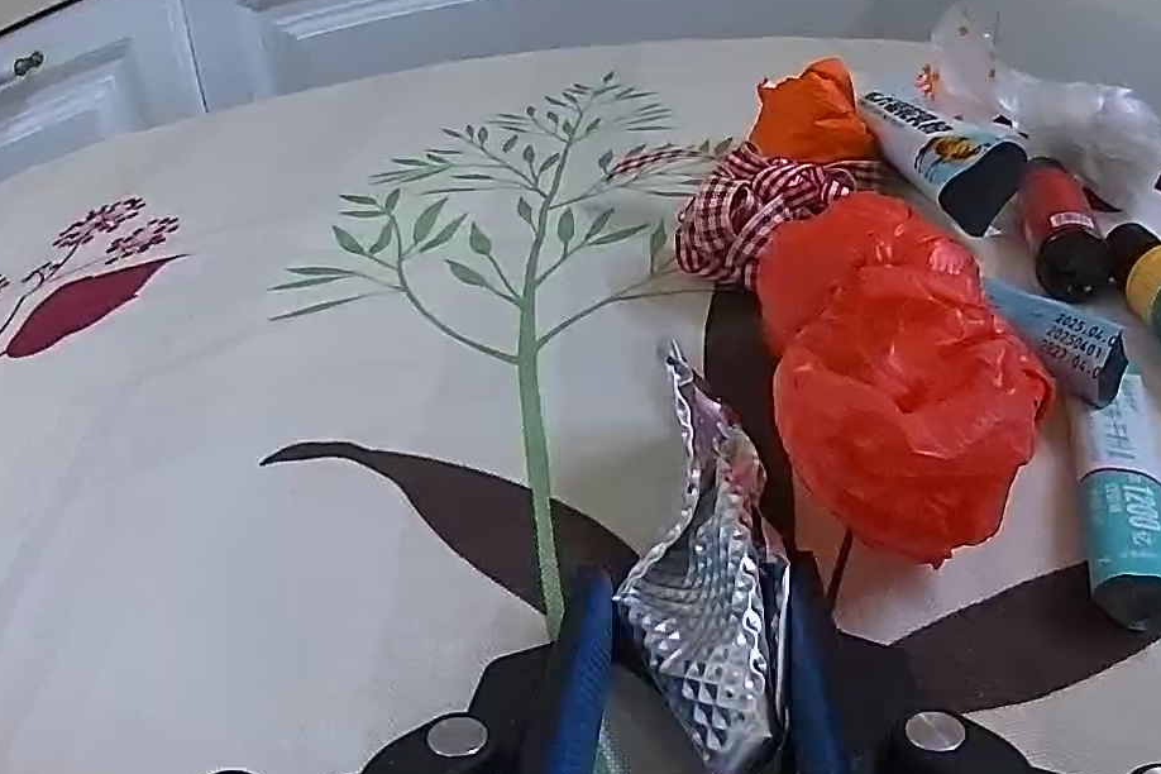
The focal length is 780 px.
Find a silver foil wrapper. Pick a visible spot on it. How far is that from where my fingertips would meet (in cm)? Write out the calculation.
Where the fingertips would meet: pixel (691, 597), depth ≈ 13.1 cm
Silver foil wrapper: pixel (706, 598), depth ≈ 11.3 cm
Forward = object depth - fingertip depth = 11.3 - 13.1 = -1.8 cm
Right of the fingertips ≈ 0.2 cm
Down from the fingertips ≈ -0.5 cm
Distance = √(forward² + right² + down²) = √((-1.8)² + 0.2² + (-0.5)²) = 1.9 cm
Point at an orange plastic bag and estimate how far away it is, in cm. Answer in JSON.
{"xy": [909, 405], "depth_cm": 11.0}
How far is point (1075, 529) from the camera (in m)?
0.14
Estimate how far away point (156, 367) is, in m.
0.19
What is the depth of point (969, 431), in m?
0.11
